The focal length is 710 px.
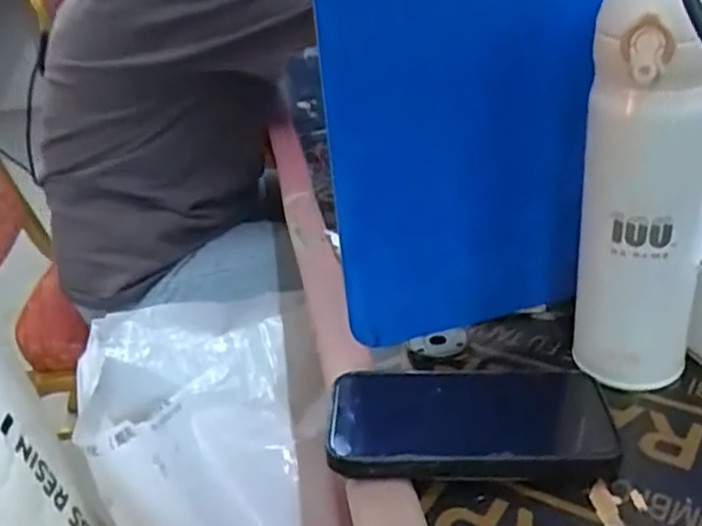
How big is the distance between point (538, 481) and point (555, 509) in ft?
0.056

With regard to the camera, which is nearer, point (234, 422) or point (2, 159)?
point (234, 422)

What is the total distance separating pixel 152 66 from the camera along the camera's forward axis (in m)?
0.786

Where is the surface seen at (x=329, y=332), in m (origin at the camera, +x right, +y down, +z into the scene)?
(-0.020, 0.068, 0.695)

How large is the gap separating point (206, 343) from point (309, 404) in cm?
18.2

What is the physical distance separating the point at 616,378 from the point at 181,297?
0.655m

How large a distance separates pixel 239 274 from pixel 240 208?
0.089 m

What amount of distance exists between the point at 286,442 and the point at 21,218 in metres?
0.678

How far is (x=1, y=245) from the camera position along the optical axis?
115.3 cm

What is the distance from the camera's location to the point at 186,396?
84.0cm

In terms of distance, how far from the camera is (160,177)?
892 mm

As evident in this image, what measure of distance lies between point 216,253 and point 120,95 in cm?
24.3

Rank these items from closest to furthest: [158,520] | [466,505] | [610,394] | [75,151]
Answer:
[466,505] → [610,394] → [158,520] → [75,151]

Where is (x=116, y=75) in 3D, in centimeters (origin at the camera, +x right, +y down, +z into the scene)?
(-25.9, -20.7, 79.9)

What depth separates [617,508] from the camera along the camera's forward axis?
339 mm

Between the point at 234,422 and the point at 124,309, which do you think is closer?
the point at 234,422

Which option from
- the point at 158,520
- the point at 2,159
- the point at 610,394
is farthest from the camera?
the point at 2,159

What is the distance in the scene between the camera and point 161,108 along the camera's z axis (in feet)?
2.656

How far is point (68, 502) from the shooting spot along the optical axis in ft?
3.008

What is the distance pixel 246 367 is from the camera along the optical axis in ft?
2.899

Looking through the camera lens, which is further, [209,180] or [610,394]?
[209,180]

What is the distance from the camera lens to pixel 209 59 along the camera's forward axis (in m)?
0.788

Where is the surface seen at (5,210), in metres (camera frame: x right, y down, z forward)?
(-0.559, -0.086, 1.183)
